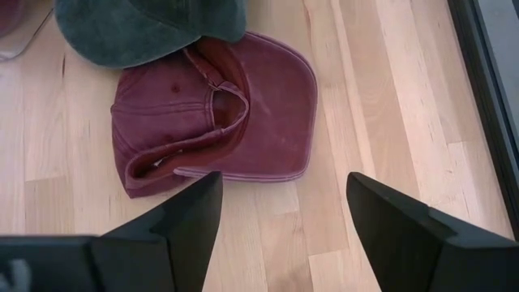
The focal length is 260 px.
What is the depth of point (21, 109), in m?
0.282
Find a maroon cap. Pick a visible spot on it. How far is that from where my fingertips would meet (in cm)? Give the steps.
Where the fingertips would meet: at (283, 192), depth ≈ 10.9 cm
Maroon cap: at (216, 113), depth ≈ 28.2 cm
Forward = object depth − fingertip depth = 28.2 − 10.9 = 17.3 cm
Right of the fingertips ≈ -5.5 cm
Down from the fingertips ≈ -5.4 cm
Total distance = √(forward² + right² + down²) = √(17.3² + (-5.5)² + (-5.4)²) = 18.9 cm
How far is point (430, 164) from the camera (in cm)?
30.9
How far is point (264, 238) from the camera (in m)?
0.281
